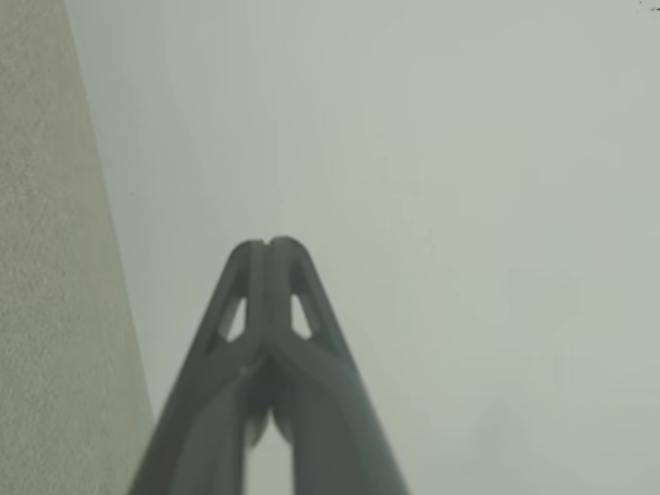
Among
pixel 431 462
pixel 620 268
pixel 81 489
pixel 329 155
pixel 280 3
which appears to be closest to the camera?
pixel 81 489

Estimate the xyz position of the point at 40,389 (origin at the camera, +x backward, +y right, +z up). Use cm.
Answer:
(-29.2, -13.9, -6.9)

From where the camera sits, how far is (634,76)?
624 millimetres

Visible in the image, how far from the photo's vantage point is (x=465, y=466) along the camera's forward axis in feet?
3.406

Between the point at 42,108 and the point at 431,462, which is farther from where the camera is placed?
the point at 431,462

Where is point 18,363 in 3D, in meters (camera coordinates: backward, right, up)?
(-0.270, -0.140, -0.052)

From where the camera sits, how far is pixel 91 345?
365 mm

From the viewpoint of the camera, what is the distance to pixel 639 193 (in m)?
0.714

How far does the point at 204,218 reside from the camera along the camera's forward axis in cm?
71.6

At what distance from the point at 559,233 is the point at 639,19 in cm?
25.6

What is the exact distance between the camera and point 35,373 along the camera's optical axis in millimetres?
286

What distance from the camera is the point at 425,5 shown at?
57.3 centimetres

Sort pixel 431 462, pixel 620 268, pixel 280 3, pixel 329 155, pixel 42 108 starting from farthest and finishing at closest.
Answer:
1. pixel 431 462
2. pixel 620 268
3. pixel 329 155
4. pixel 280 3
5. pixel 42 108

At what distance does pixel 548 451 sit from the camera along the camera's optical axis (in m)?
1.003

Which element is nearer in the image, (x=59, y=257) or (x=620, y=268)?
(x=59, y=257)

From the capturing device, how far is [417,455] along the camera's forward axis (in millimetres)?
992

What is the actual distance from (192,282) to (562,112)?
18.70 inches

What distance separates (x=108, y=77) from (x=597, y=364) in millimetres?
742

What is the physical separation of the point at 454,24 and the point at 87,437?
0.474 meters

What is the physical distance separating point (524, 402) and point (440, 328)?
8.34 inches

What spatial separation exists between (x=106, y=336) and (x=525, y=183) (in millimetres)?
492

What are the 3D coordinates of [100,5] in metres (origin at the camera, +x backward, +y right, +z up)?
(-0.560, -0.218, 0.229)

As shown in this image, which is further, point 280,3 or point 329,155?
point 329,155
